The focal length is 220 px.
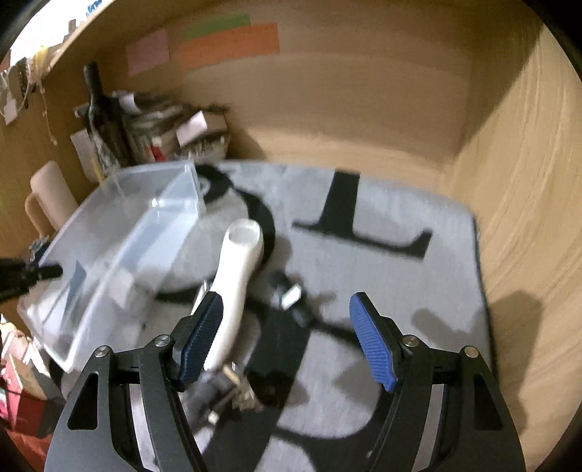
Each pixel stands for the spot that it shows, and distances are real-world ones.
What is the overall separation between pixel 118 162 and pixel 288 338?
0.40 metres

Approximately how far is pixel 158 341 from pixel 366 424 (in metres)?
0.15

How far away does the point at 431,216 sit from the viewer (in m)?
0.26

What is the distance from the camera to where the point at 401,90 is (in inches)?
10.22

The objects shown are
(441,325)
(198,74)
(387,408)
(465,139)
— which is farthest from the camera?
(198,74)

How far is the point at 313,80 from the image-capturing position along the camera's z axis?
0.972ft

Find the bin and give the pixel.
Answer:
[120, 251]

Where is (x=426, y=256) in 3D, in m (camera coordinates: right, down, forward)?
(0.164, 0.018, 0.224)

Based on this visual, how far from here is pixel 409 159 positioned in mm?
336

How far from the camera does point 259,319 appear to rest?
0.19 m

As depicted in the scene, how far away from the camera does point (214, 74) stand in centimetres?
32.2

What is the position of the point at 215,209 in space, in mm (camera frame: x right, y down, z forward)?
(-98, -44, 302)

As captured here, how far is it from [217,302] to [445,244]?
264 millimetres

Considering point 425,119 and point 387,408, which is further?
point 425,119

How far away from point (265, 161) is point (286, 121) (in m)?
0.10

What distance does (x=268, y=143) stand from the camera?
0.41 metres

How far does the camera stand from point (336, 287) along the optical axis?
0.21 meters

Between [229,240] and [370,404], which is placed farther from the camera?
[229,240]
